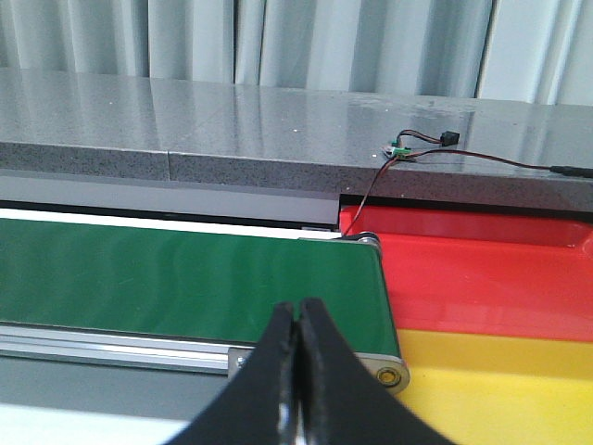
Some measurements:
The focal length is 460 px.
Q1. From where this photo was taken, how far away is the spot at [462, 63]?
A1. Roughly 109.8 cm from the viewpoint.

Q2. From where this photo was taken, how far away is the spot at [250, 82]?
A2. Roughly 113.8 cm from the viewpoint.

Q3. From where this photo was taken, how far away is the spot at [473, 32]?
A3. Roughly 106.7 cm from the viewpoint.

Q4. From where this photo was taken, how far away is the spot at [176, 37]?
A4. Roughly 113.7 cm from the viewpoint.

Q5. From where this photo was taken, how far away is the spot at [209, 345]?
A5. Roughly 29.5 cm from the viewpoint.

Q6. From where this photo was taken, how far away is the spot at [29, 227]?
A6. Roughly 42.8 cm from the viewpoint.

